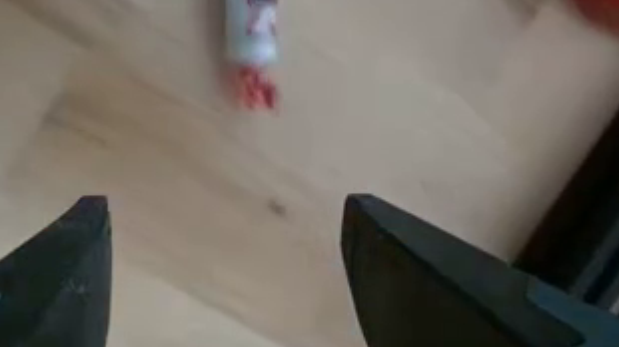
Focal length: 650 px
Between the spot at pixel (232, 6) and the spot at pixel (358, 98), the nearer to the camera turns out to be the spot at pixel (232, 6).
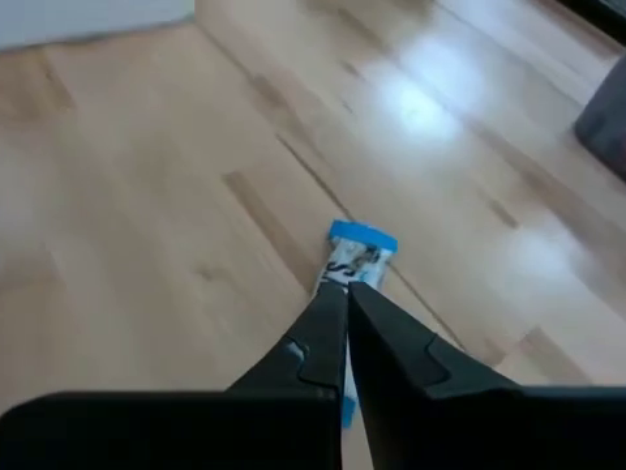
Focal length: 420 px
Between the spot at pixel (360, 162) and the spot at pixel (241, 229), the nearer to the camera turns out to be the spot at pixel (241, 229).
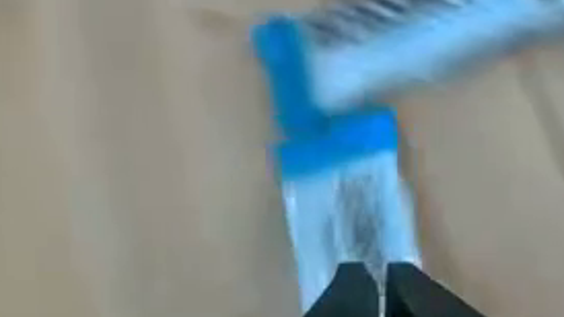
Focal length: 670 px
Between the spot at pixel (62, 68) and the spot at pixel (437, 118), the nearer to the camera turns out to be the spot at pixel (437, 118).
